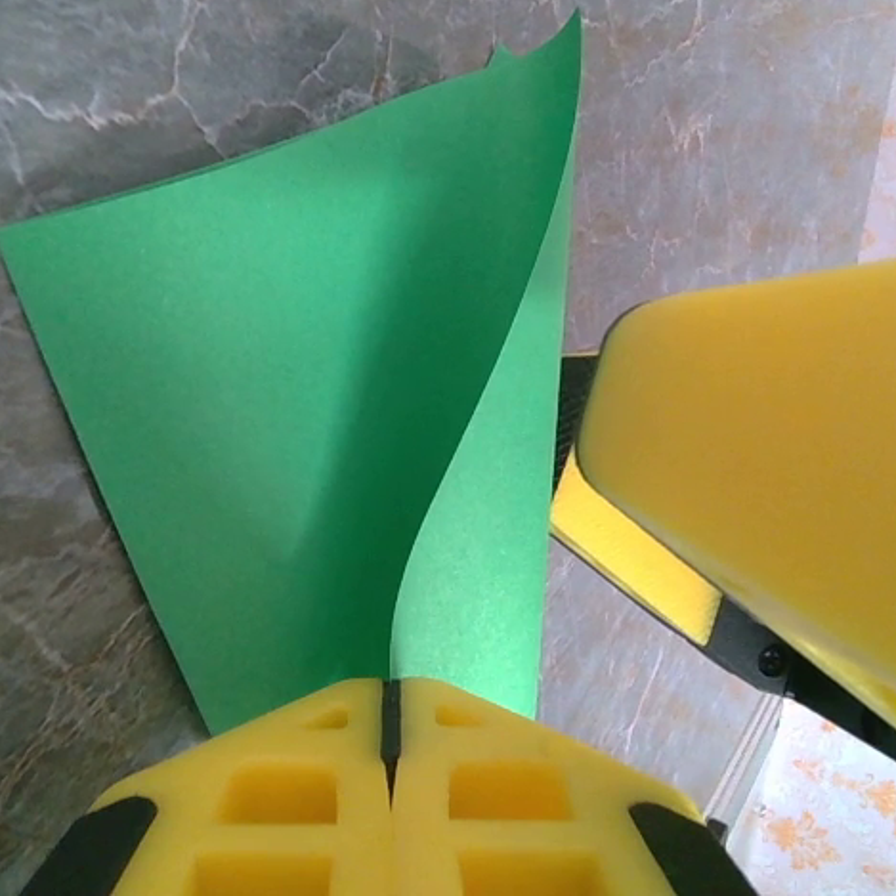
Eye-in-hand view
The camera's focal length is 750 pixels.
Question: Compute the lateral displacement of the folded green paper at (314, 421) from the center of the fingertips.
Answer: 0.9 centimeters to the left to line up with the folded green paper at (314, 421).

